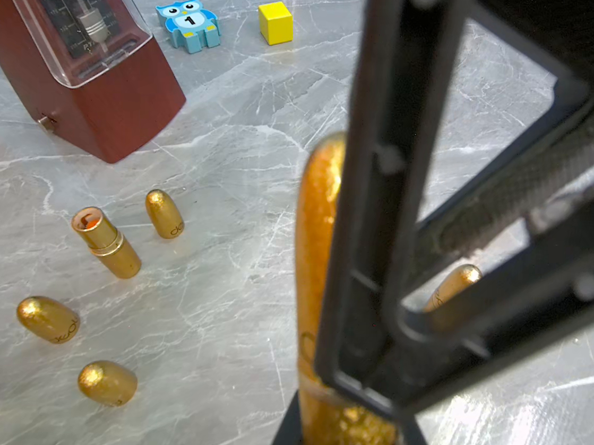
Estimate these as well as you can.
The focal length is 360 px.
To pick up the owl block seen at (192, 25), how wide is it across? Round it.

The owl block seen at (192, 25): about 5cm.

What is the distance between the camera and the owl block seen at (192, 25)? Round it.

Maybe 39cm.

